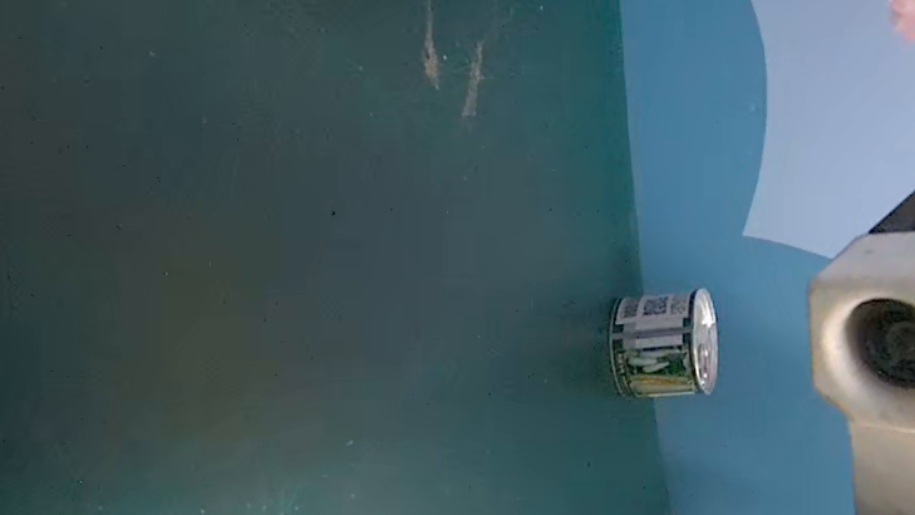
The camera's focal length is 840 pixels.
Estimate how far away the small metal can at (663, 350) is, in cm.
52.4
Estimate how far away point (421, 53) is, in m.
0.357
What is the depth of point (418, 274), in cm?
35.6
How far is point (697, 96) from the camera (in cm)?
59.1
